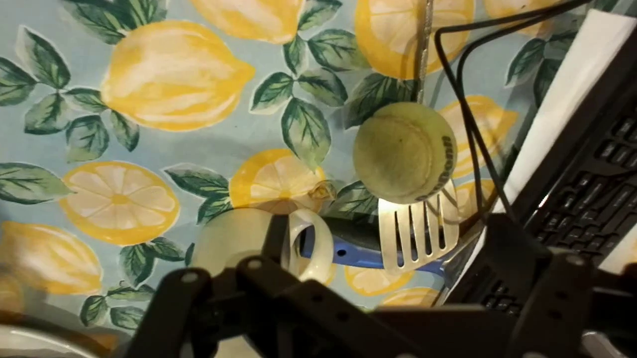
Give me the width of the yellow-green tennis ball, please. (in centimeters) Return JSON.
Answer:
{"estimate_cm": 6.2}
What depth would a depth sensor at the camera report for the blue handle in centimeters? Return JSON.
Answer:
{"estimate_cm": 28.5}
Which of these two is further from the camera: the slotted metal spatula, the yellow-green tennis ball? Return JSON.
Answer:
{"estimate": "slotted metal spatula"}
